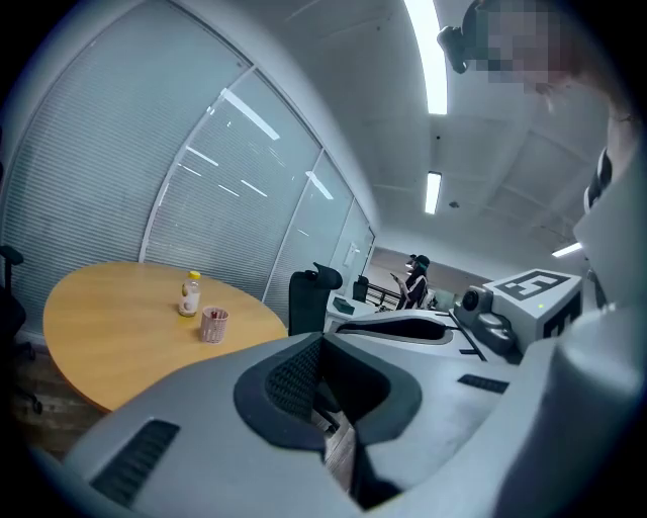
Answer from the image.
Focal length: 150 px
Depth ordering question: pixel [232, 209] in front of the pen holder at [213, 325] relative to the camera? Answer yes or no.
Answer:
no
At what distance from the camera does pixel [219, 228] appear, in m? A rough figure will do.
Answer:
approx. 1.03 m
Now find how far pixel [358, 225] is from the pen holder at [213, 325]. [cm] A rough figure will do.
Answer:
approx. 297 cm
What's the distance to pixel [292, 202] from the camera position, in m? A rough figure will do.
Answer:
approx. 1.54 m
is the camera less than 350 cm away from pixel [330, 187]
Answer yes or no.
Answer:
yes
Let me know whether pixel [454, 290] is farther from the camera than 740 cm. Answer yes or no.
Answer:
no
